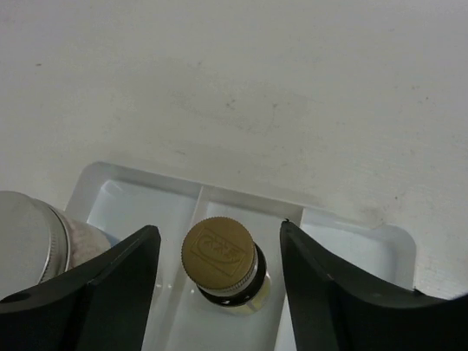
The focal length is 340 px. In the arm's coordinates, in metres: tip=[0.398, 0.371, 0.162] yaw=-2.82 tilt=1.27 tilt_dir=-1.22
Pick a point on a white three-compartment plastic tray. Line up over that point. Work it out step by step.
White three-compartment plastic tray: pixel (200, 349)
Going straight down, the gripper lands at: (218, 232)
Gap right in the picture ≈ -0.034 m
Gap up in the picture ≈ -0.053 m
Picture right, in the arm's axes = (cos(yaw), sin(yaw)) = (cos(-2.82), sin(-2.82)) = (-0.949, -0.316)
Picture up, in the arm's axes = (-sin(yaw), cos(yaw)) = (0.316, -0.949)
Move = gap right * picture right + gap up * picture up = -0.034 * (-0.949, -0.316) + (-0.053) * (0.316, -0.949) = (0.016, 0.061) m
New position = tip + move = (0.398, 0.371) + (0.016, 0.061) = (0.414, 0.432) m
Distance to move = sqrt(0.016^2 + 0.061^2) = 0.063 m
Lined up to begin with (within 0.02 m)? 0.063 >= 0.02, so no
